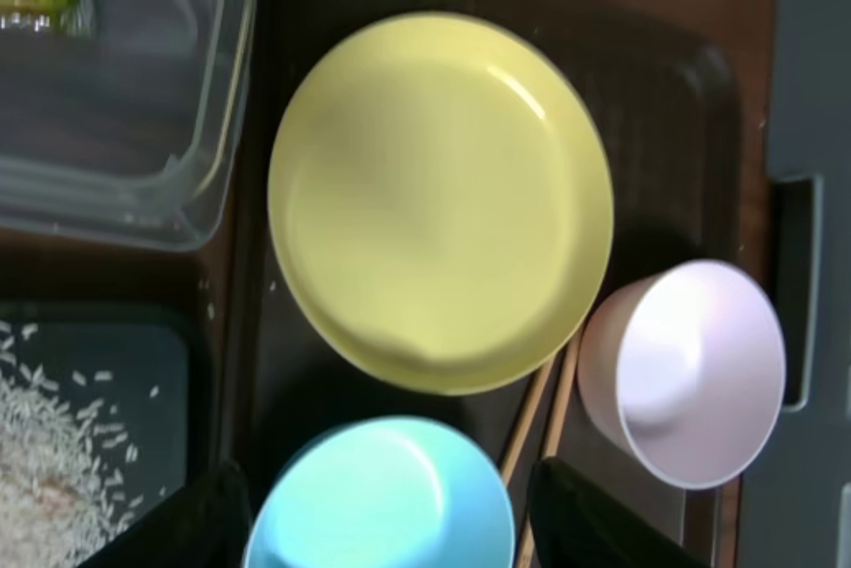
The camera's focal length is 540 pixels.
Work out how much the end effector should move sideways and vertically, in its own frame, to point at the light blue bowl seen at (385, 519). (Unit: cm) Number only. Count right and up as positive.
(0.1, -14.8)

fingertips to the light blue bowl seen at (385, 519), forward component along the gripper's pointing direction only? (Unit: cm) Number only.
12.2

